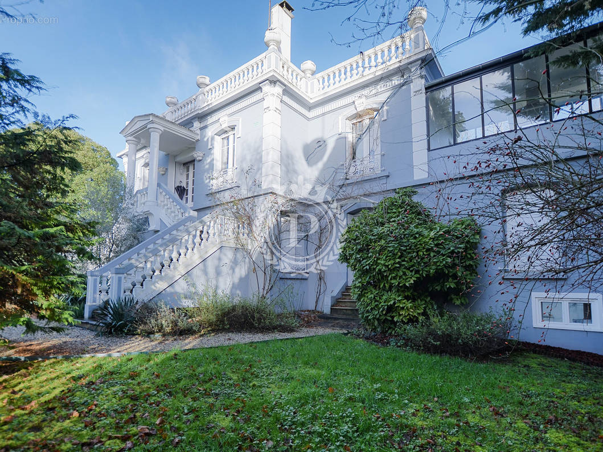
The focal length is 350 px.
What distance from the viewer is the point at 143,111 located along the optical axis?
39.4ft

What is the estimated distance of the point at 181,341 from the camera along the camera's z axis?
20.2ft

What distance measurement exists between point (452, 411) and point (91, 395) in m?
3.53

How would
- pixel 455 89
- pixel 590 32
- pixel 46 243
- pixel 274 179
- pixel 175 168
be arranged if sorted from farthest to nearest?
pixel 175 168, pixel 274 179, pixel 455 89, pixel 590 32, pixel 46 243

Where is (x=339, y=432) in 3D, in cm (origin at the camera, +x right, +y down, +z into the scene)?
(32, 171, 288)

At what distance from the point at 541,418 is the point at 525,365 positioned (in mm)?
2213

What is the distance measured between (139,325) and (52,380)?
10.1 ft

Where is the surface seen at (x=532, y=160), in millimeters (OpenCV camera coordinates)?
(2225, -633, 3349)

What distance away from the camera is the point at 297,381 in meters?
4.05

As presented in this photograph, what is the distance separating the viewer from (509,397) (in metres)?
3.70

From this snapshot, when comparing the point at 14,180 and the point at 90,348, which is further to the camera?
the point at 90,348

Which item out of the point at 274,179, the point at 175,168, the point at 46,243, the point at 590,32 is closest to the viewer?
the point at 46,243

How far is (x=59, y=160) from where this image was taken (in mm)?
4805

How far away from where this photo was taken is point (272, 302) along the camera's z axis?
28.6 feet

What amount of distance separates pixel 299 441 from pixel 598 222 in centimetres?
307

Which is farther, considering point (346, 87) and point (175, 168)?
point (175, 168)

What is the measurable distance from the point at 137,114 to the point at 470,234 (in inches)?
450

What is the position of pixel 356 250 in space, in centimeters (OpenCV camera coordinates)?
(118, 51, 740)

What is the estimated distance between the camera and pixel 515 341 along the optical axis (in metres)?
5.85

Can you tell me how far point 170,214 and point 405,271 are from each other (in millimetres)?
8435

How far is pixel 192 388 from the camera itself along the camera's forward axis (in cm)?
376

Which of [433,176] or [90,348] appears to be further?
[433,176]

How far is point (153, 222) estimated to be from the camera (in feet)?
38.4
